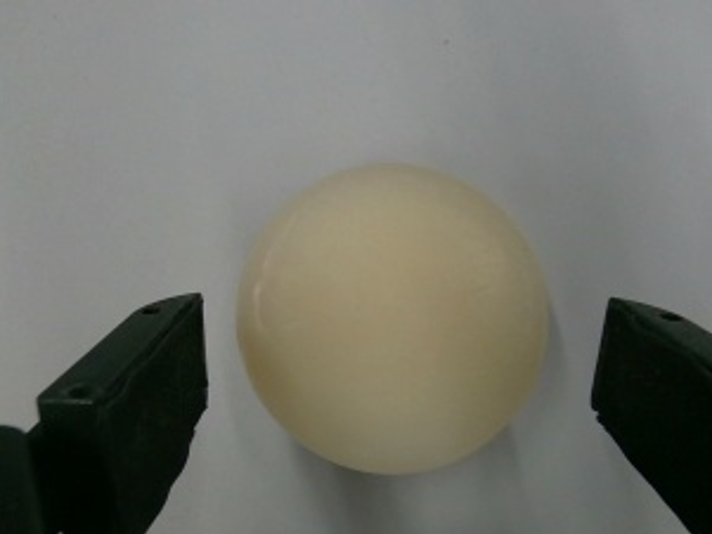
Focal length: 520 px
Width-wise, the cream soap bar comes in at 0.063m.
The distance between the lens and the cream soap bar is 0.100m.
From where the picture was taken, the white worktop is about 0.141m away.
